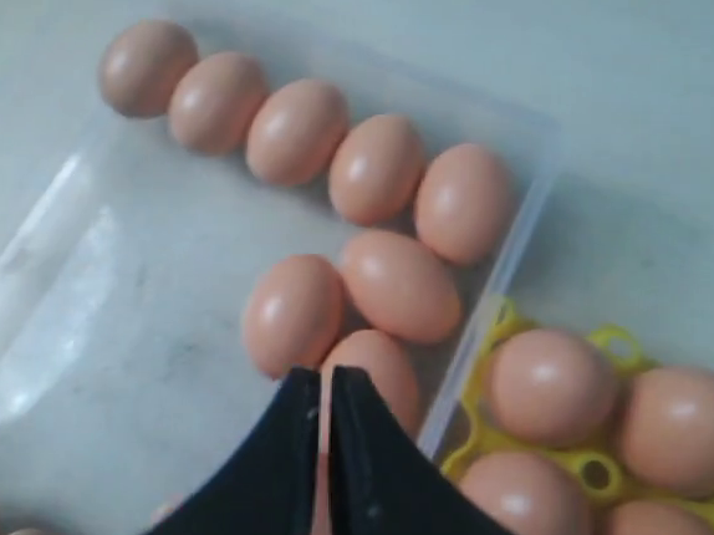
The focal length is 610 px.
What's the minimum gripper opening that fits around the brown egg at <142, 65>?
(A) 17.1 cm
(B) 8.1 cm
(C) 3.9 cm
C
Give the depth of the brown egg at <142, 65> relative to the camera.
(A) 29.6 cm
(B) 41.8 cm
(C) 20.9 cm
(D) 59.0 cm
A
